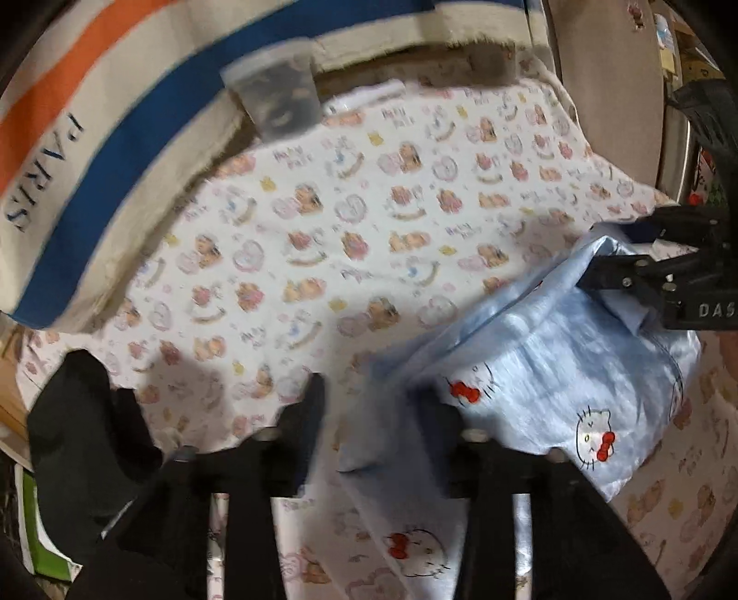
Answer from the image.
> Tell me how far it is between the spot at (229, 259) and the spot at (173, 184). Report lengths in centimetres. Just the number.
10.6
> Could you check if the spot at (598, 195) is closer to the camera than 16 centimeters?
Nope
> Give me the range from the camera to the spot at (465, 177). Report lengths in centimetres. Just the number.
31.9
> How far into the scene is the spot at (449, 220), counting from the camera in centimetres? Just the number.
31.1
